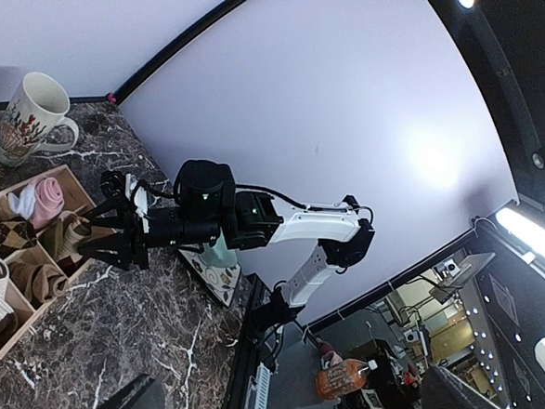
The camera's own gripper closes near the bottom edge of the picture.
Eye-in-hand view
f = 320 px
<question>What's the z-distance of the pink sock from the camera? (in cm) No need to be exact.</question>
<answer>The pink sock sits about 33 centimeters away.</answer>
<question>how much to nudge the hand left or right for the pink sock
(in cm) No need to be exact.</question>
<answer>30 centimeters left, roughly.</answer>
